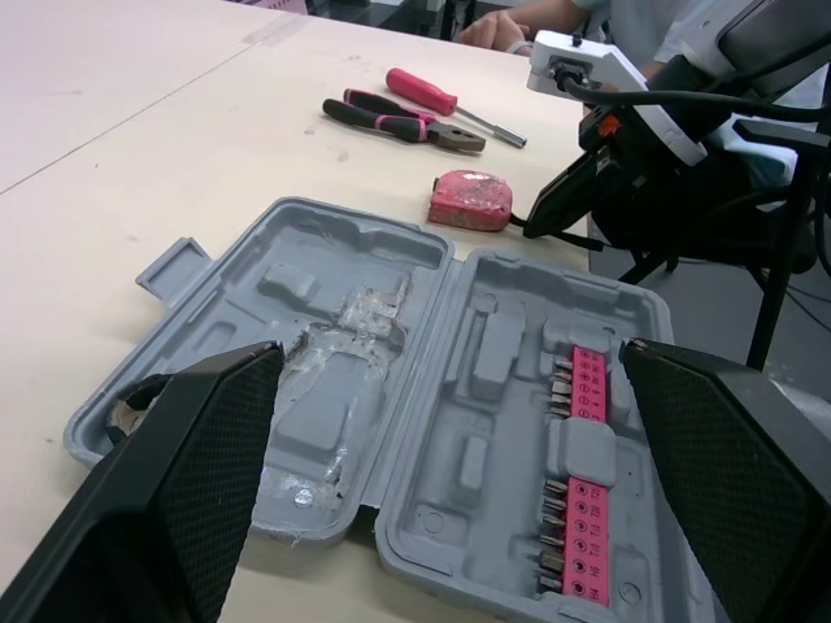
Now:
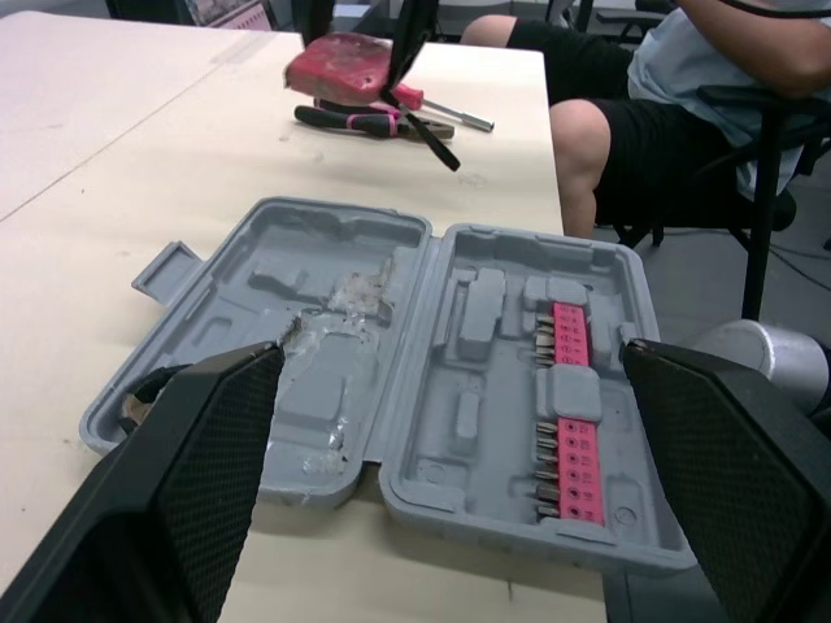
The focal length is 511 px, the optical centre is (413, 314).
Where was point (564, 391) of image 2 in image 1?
[577, 447]
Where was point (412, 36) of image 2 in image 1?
moved
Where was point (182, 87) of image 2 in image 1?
[211, 65]
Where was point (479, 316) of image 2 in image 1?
[495, 352]
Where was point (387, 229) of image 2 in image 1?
[407, 244]
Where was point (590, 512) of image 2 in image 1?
[595, 589]
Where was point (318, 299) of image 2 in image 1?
[329, 314]
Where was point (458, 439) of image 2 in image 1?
[462, 488]
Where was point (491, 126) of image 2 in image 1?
[523, 142]
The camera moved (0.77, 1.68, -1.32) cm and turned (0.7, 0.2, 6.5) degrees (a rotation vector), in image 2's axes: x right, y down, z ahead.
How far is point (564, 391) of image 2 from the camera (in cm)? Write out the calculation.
Match in image 1: (577, 447)
Lens distortion: small
With the camera's turn undone = (577, 447) rotated by (-0.7, -0.2, -6.5) degrees = (590, 434)
Parallax in y = 434 - 391 = 43 px
Pixels from centre = 434 - 314 = 120 px
Depth = (focal length * move down - pixels from centre * move ahead) / parallax = (511 * 1.68 - 120 * (-1.32)) / 43 = (858.48 - (-158.4)) / 43 = 1016.88 / 43 = 23.6 cm
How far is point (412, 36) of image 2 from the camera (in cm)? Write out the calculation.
Match in image 1: it moved, so can't triangulate
Depth: about 31.4 cm
